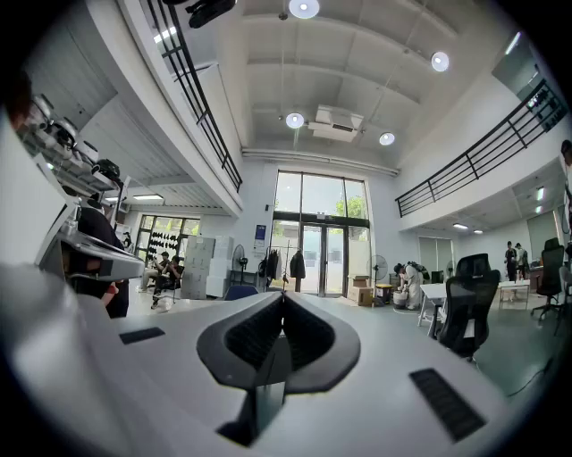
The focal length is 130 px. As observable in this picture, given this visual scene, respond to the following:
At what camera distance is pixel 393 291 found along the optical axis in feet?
10.392

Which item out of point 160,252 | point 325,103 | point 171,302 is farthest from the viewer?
point 160,252

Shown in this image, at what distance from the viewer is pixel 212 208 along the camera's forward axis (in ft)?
13.999

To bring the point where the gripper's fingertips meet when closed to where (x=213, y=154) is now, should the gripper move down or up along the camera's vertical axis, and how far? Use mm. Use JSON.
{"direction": "up", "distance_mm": 1395}

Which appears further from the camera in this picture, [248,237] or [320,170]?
[320,170]

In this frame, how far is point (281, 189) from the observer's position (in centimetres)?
485.9

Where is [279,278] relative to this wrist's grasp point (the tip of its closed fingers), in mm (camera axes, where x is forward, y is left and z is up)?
(3514, 151, -1394)

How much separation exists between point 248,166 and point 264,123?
1714 mm

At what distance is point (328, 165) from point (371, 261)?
386.8cm

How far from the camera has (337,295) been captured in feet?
13.166

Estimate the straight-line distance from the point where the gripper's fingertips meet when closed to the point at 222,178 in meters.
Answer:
3.112

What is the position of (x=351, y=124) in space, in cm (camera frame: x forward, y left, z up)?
(321.1, -198.1, 305.4)

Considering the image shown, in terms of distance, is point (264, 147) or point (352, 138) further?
point (264, 147)

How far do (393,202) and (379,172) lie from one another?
1.334 metres

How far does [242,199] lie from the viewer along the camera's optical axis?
14.644 ft

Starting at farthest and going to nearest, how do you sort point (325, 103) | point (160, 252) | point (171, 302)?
1. point (160, 252)
2. point (325, 103)
3. point (171, 302)

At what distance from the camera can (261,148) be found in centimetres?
457.1

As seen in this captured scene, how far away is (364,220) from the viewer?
4670 mm

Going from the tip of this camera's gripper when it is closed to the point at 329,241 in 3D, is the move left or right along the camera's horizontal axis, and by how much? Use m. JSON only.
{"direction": "right", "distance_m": 1.525}

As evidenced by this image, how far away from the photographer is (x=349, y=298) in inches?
151.24

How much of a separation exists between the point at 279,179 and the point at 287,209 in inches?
49.45

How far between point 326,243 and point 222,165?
12.900ft

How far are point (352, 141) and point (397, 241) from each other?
4.193 meters

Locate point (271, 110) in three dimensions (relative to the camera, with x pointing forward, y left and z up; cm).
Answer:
(365.0, 45.4, 388.1)

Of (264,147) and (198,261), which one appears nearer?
(198,261)

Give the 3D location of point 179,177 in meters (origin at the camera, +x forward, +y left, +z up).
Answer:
(2.421, 2.314, 1.094)

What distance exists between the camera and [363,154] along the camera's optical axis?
4704 mm
